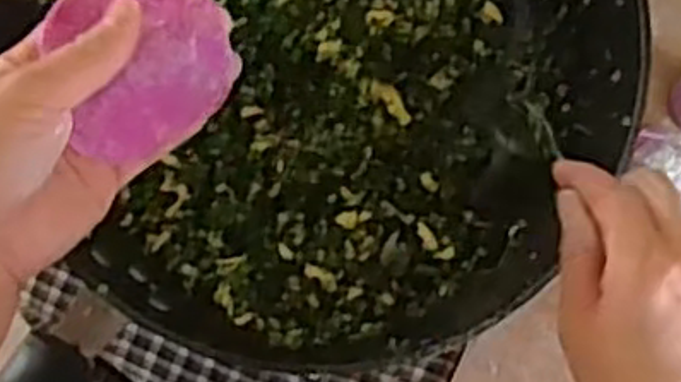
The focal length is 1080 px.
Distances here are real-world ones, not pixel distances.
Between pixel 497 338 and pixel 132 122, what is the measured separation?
0.800ft

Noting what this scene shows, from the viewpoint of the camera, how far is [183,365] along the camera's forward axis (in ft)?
1.974

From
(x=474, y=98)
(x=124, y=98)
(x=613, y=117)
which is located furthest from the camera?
(x=474, y=98)

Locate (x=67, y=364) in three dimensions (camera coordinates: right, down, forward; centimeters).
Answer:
(-12.6, 8.0, 49.9)

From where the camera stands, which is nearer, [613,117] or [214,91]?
[214,91]

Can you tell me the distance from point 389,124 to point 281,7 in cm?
8.6

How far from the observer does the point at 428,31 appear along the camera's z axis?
23.36 inches

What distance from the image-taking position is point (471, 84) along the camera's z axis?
0.608 metres

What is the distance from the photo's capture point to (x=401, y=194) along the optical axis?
58.9 cm

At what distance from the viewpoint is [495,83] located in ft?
1.985

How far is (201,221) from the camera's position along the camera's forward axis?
0.561m

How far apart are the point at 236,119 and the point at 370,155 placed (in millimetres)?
74

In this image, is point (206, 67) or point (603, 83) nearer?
point (206, 67)

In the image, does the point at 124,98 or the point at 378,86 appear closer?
the point at 124,98

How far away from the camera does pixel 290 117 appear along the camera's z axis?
0.580m

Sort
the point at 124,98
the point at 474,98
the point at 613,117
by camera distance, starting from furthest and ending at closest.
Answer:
1. the point at 474,98
2. the point at 613,117
3. the point at 124,98

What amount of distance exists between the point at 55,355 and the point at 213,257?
9.6 centimetres

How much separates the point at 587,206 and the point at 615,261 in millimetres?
31

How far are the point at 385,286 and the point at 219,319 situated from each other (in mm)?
87

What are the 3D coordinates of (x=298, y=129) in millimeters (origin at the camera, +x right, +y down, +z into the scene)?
(-23, -33, 580)

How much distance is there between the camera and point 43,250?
0.425 metres

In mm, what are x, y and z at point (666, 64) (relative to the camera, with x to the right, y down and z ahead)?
(188, -73, 618)

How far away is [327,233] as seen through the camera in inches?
22.14
